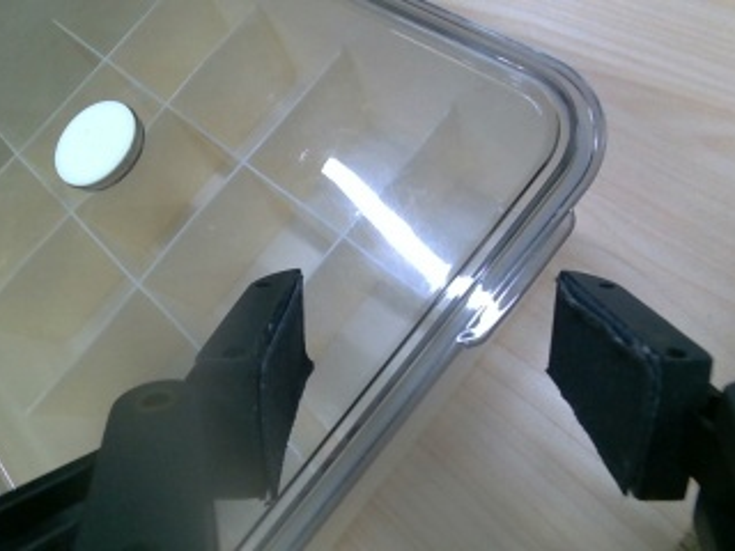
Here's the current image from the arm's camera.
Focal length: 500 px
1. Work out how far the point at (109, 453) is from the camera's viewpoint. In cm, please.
Around 6.0 cm.
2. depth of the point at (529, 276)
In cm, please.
Around 12.4 cm.
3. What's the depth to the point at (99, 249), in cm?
Around 22.8 cm.
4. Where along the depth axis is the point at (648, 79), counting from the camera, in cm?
Around 21.4 cm.
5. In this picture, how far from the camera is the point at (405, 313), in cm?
Around 20.9 cm.
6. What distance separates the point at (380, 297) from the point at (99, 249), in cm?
Around 12.8 cm.
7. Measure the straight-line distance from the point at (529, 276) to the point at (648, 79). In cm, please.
Around 15.0 cm.
